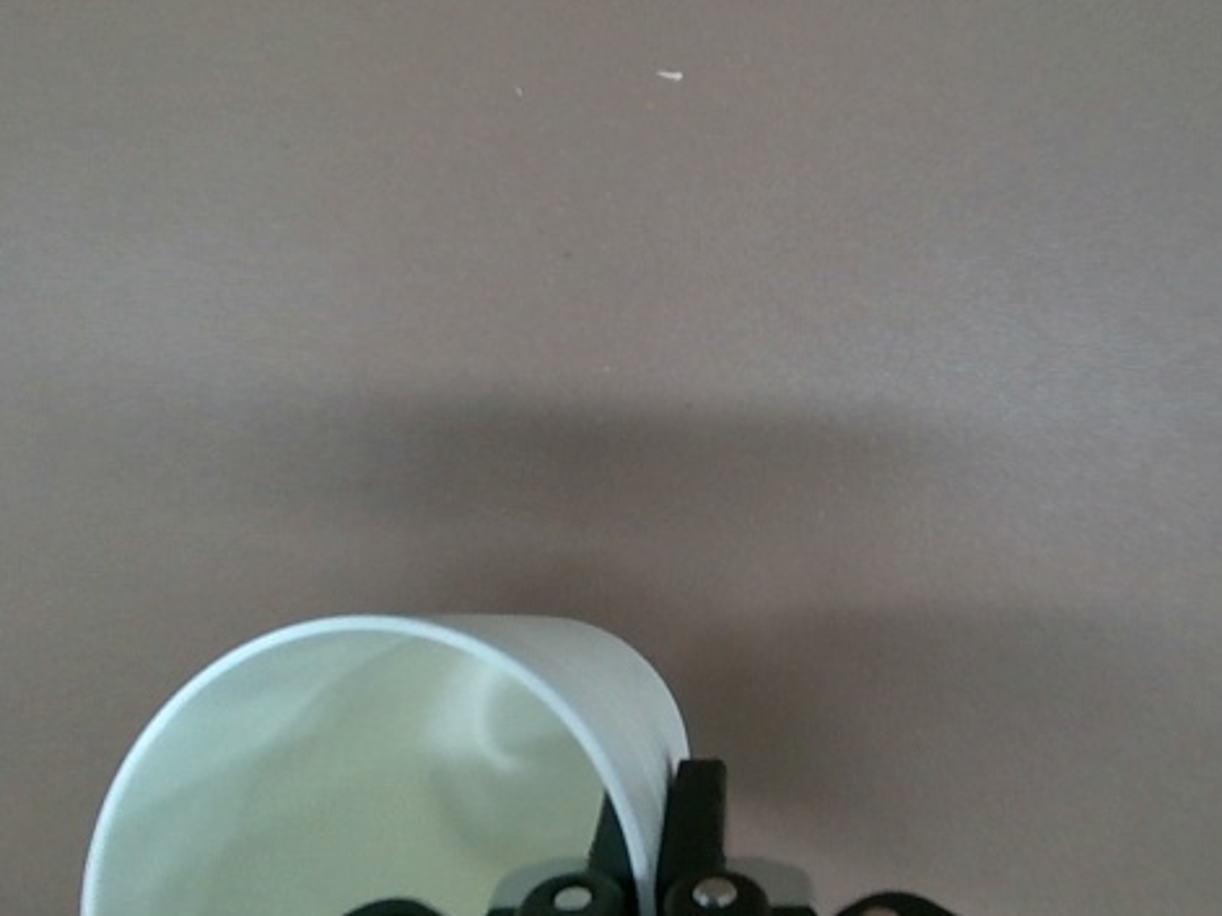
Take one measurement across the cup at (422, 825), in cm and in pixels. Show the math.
True span ~ 7.3 cm
Endpoints: (98, 823), (661, 828)
Apparent span = sqrt((661 - 98)**2 + (828 - 823)**2) = 563 px
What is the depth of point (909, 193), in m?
0.244
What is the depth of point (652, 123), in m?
0.252
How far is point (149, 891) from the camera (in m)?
0.136
